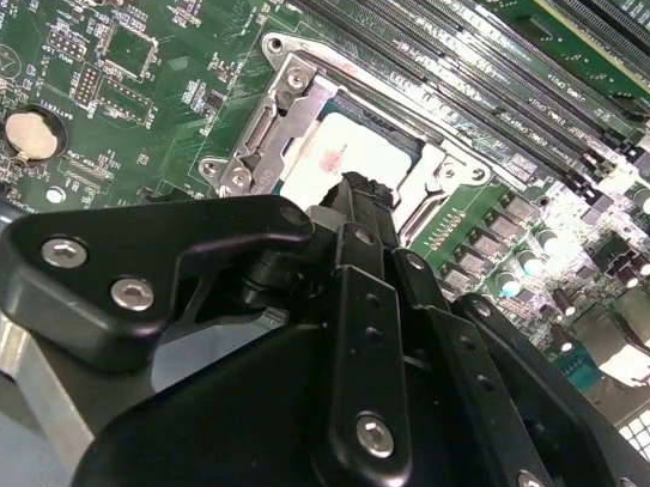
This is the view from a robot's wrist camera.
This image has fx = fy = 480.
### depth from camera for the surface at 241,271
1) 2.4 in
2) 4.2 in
2

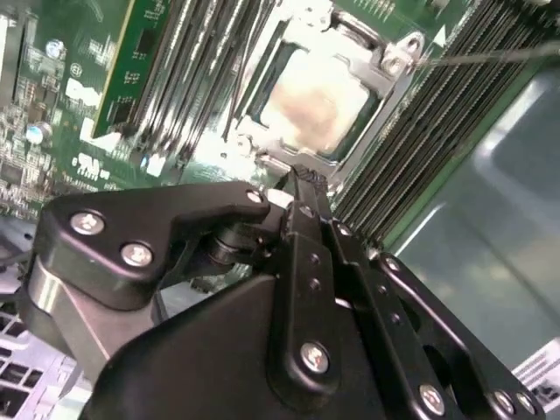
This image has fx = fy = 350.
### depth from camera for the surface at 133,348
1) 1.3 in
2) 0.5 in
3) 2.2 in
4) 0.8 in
3

